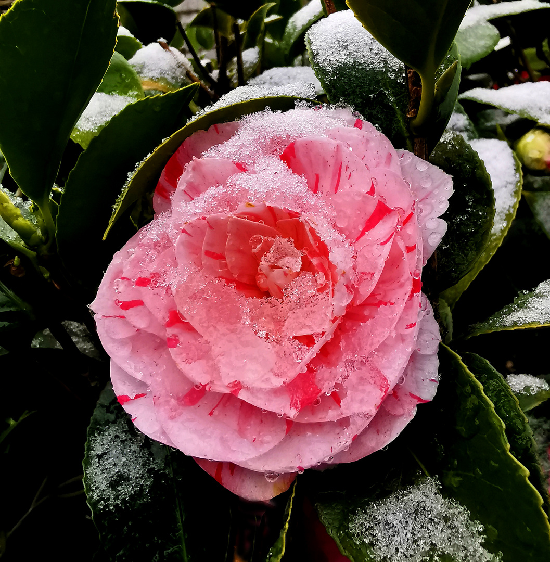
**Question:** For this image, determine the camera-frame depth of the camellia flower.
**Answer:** About 15.5 centimetres.

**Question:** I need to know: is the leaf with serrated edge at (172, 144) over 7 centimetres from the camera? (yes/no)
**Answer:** Yes.

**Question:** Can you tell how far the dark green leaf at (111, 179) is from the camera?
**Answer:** I'd say 16.4 centimetres.

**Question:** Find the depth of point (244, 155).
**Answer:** It's 15.0 centimetres away.

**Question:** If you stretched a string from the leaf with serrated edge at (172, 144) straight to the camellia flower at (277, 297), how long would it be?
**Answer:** About 4.6 centimetres, straight-line.

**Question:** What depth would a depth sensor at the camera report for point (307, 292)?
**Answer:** The depth is 14.5 centimetres.

